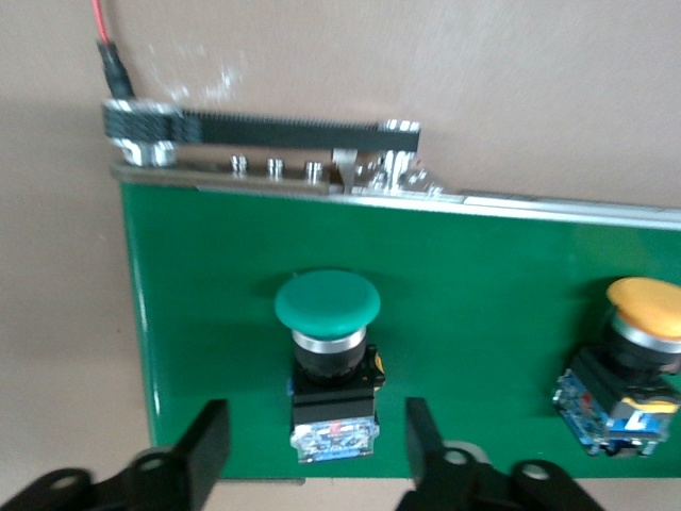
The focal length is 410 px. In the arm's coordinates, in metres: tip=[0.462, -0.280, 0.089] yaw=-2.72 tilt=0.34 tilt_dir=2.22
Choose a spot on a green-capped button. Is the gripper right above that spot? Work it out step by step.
Green-capped button: pixel (329, 357)
Spot straight below the gripper: (317, 412)
Error right in the picture ~ 0.005 m
Error up in the picture ~ 0.024 m
Picture right, in the arm's axes = (cos(yaw), sin(yaw)) = (cos(-2.72), sin(-2.72)) = (-0.912, -0.409)
Picture up, in the arm's axes = (-sin(yaw), cos(yaw)) = (0.409, -0.912)
Move = error right * picture right + error up * picture up = 0.005 * (-0.912, -0.409) + 0.024 * (0.409, -0.912) = (0.005, -0.024) m
Target = tip + move = (0.462, -0.280) + (0.005, -0.024) = (0.467, -0.304) m
Length of the move = sqrt(0.005**2 + (-0.024)**2) = 0.025 m
Lined up (within 0.02 m)? 0.025 >= 0.02, so no
